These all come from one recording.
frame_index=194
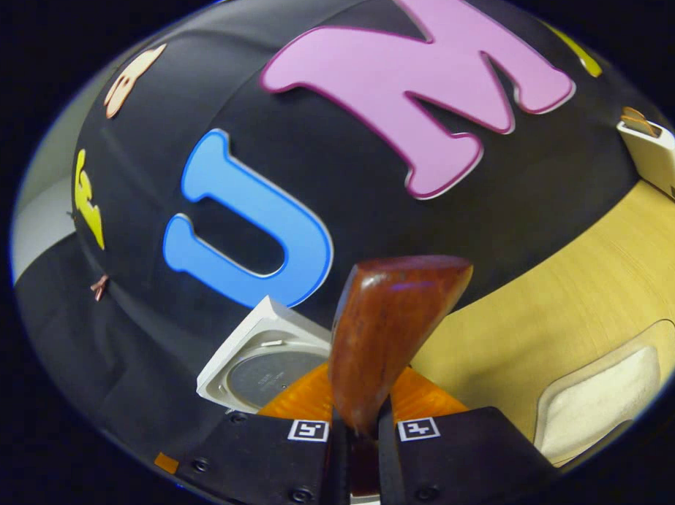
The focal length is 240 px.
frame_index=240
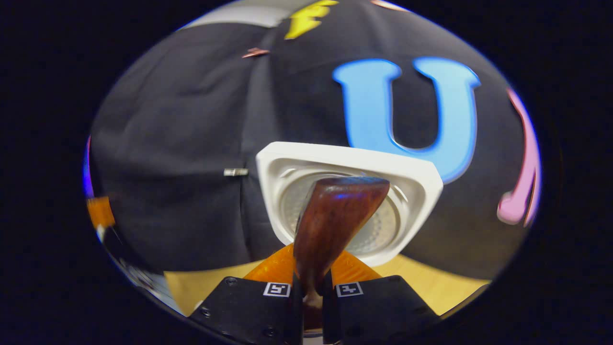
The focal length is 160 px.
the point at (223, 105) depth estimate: 59 cm.
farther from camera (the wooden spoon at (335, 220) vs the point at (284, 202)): The point at (284, 202).
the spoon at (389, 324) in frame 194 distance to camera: 6 cm.
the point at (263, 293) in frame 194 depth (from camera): 42 cm.
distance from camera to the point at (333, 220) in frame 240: 6 cm.
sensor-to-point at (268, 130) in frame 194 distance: 25 cm.
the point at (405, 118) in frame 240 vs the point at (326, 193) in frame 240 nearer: The point at (326, 193) in frame 240.
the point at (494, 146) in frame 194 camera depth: 23 cm.
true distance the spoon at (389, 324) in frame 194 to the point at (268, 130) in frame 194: 30 cm.
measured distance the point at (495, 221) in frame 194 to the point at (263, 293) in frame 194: 43 cm.
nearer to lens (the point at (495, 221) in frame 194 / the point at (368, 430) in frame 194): The point at (368, 430) in frame 194.
